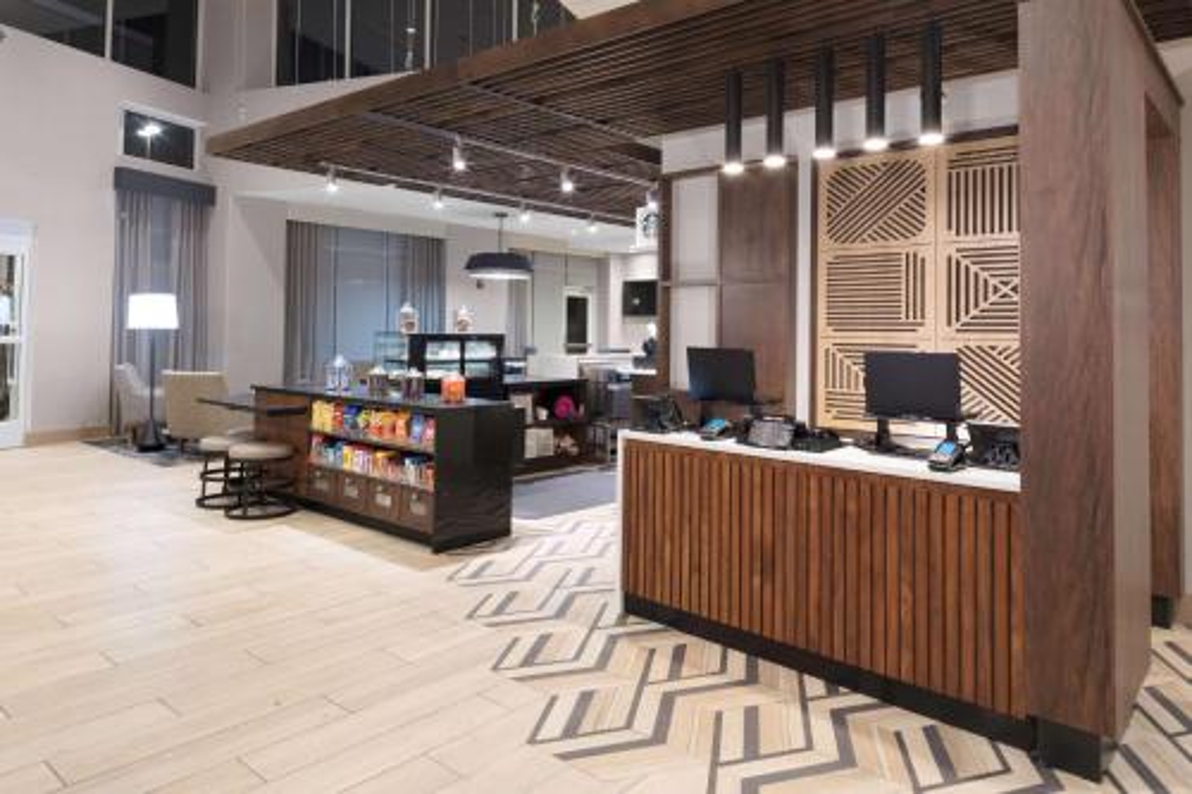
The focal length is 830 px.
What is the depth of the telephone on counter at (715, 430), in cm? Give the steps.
Opposite edges: (699, 433), (736, 426)
Actual size ≈ 18.9 cm
Size in pixels = √((736 − 699)² + (433 − 426)²) = 38 px
Depth = focal length × actual size / size in pixels = 830 × 18.9 / 38 = 412.8 cm
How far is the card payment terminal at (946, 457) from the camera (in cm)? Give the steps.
Opposite edges: (928, 456), (965, 456)
Actual size ≈ 14.1 cm
Size in pixels = 965 − 928 = 37 px
Depth = focal length × actual size / size in pixels = 830 × 14.1 / 37 = 316.3 cm
